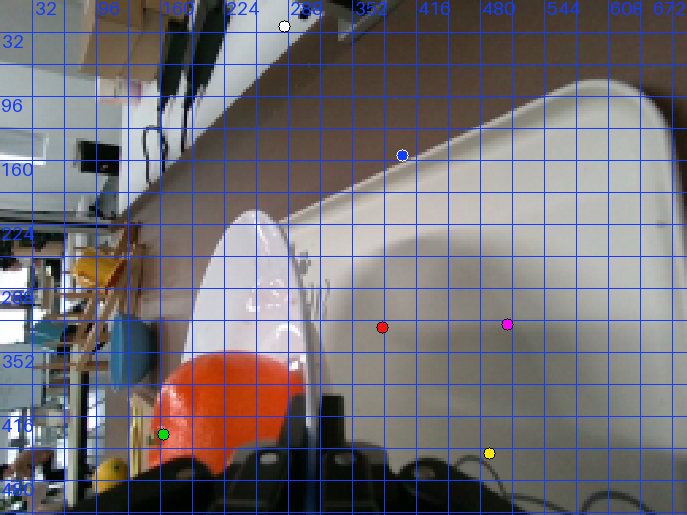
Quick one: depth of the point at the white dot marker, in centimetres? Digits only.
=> 44.7
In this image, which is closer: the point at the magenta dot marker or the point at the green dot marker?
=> point at the green dot marker
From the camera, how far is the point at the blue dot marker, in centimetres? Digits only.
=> 28.8
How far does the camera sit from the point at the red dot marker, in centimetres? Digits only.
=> 29.3
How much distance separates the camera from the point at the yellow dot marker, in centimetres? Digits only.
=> 22.1
